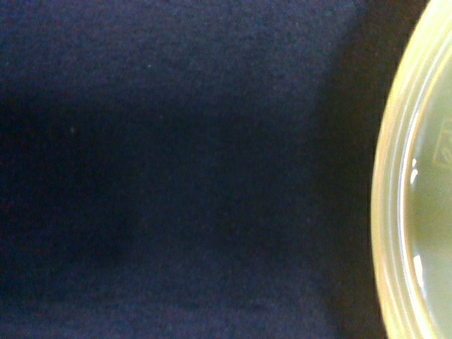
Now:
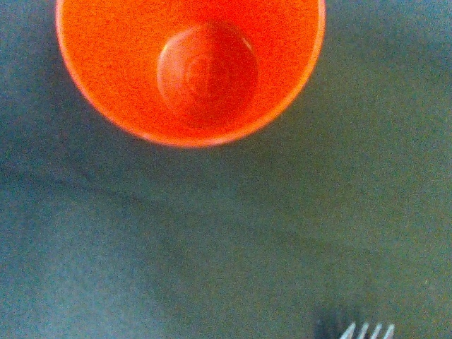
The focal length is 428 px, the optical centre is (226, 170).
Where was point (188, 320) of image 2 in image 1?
out of view
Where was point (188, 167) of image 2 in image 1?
out of view
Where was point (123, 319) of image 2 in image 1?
out of view
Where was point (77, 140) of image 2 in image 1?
out of view
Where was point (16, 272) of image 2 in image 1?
out of view
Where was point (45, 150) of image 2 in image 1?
out of view
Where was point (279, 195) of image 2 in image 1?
out of view
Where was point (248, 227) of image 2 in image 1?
out of view
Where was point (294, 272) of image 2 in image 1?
out of view
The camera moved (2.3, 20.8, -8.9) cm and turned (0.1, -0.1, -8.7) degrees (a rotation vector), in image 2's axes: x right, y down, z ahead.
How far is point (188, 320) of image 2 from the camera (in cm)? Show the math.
Same point in image 1: out of view, so can't triangulate
Estimated depth ≈ 20.9 cm
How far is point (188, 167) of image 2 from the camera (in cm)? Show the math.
Same point in image 1: out of view, so can't triangulate
Estimated depth ≈ 21.0 cm
